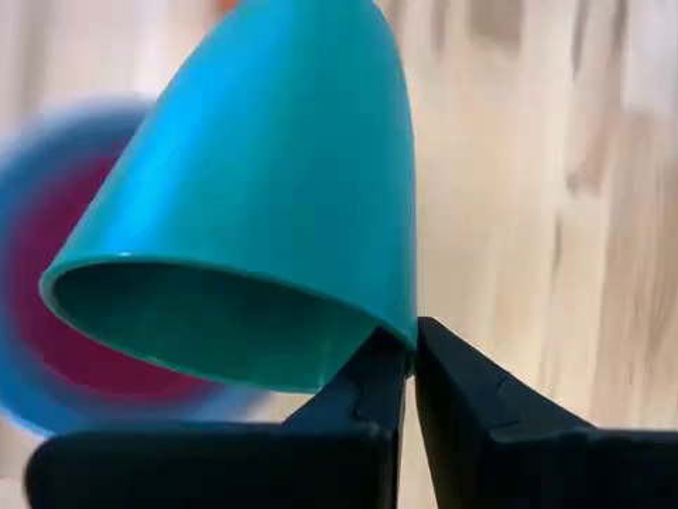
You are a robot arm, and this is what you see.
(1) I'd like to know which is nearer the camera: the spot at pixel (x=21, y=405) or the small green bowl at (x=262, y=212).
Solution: The small green bowl at (x=262, y=212), it seems.
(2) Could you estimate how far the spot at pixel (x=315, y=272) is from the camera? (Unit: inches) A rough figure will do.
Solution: Depth: 3 inches.
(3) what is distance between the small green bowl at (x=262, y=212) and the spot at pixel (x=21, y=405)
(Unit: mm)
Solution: Just about 196 millimeters.
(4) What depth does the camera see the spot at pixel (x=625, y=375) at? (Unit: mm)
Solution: About 346 millimeters from the camera.
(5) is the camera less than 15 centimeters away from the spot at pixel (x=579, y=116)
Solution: No
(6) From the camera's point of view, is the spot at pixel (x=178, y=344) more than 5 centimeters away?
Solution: Yes
